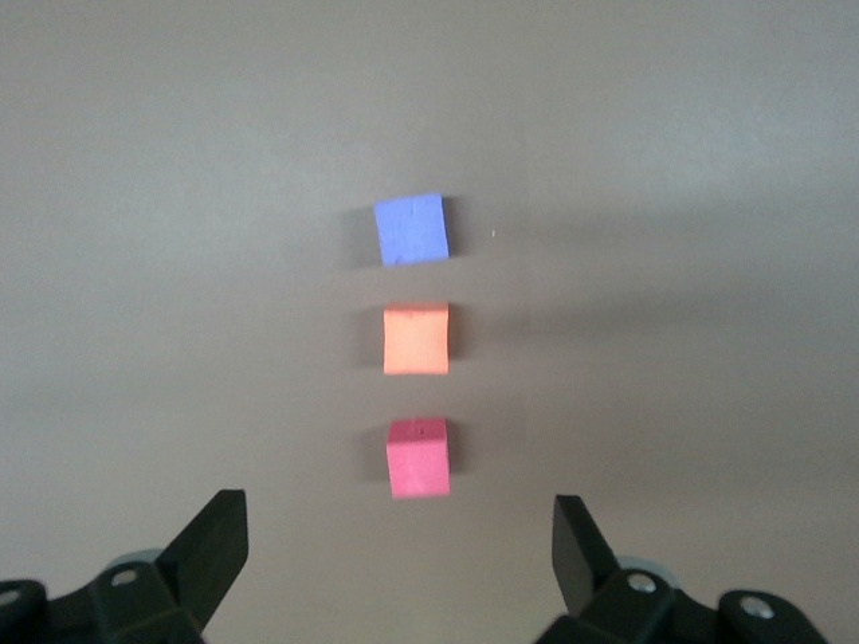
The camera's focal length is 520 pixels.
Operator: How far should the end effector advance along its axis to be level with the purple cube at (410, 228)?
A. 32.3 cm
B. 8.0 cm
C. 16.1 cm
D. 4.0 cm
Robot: A
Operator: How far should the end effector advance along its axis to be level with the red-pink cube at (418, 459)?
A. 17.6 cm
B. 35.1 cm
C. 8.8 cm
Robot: B
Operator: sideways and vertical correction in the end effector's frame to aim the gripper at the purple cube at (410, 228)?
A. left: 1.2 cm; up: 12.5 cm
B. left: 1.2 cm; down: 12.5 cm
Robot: A
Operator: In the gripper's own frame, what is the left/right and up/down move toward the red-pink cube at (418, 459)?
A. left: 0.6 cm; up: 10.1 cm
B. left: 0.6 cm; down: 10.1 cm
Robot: B
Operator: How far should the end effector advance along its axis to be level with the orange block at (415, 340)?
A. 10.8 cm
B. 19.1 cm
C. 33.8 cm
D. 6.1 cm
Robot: C
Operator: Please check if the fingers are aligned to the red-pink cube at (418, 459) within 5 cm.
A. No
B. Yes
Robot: A
